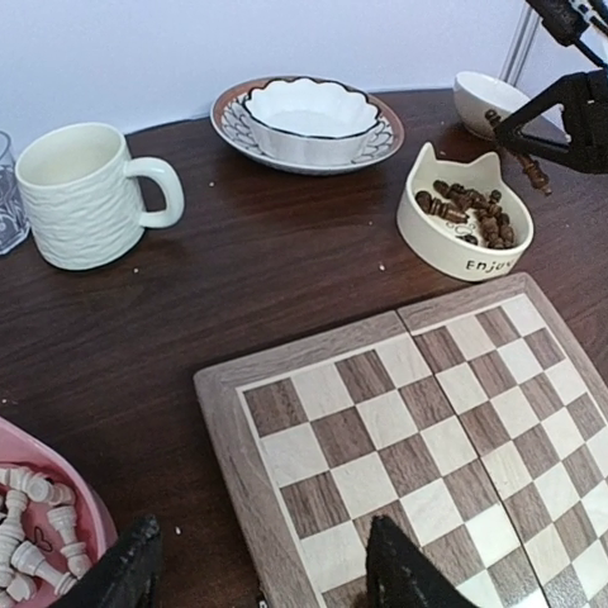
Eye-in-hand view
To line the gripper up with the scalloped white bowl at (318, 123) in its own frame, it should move 6 cm to the right and 10 cm up.
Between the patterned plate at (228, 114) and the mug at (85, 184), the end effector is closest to the mug.
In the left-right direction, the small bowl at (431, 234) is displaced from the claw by 14 cm to the right.
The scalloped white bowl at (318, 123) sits 44 cm from the gripper's fingertips.
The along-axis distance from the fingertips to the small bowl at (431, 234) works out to 26 cm.
